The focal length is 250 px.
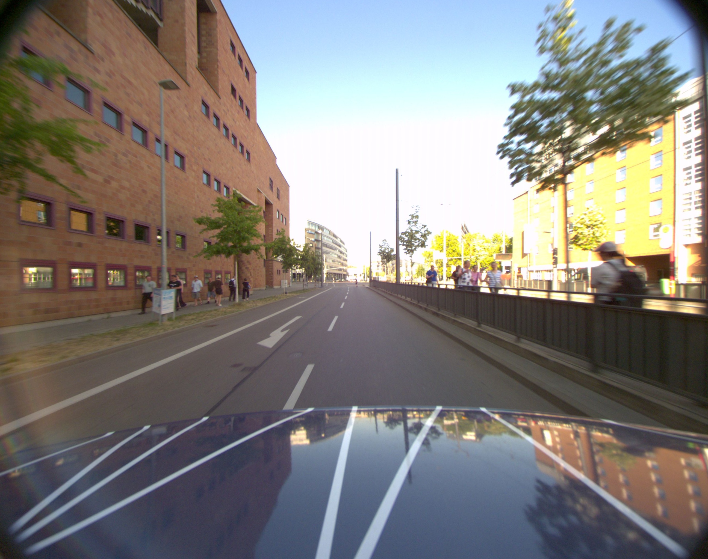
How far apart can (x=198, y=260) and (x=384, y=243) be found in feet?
60.1

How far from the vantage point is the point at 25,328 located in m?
7.31

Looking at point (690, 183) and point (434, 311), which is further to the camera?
point (690, 183)

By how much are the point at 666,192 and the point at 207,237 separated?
153 ft

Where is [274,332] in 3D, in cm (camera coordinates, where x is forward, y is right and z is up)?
(827, -269, -166)

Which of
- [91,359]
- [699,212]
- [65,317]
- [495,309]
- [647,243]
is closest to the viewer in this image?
[495,309]

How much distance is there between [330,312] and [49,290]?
972cm

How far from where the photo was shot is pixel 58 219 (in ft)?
26.5

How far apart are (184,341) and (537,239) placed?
59036mm

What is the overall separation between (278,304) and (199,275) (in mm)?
5199

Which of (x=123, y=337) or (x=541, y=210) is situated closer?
(x=123, y=337)

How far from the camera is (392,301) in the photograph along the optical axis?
1569 cm

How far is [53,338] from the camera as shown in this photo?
279 inches

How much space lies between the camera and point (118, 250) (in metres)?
10.1

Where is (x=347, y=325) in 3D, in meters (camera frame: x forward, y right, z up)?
(8.85, -0.30, -1.55)

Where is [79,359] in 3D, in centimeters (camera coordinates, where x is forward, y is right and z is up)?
(552, -613, -171)

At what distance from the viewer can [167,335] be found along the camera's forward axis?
7.92 meters

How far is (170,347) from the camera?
22.2 feet

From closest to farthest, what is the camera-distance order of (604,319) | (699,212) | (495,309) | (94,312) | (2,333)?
(604,319) < (495,309) < (2,333) < (94,312) < (699,212)

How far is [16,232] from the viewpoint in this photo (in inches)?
280

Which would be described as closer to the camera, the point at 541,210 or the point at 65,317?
the point at 65,317

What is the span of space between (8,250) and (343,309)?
11480 mm

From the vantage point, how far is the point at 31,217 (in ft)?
31.0
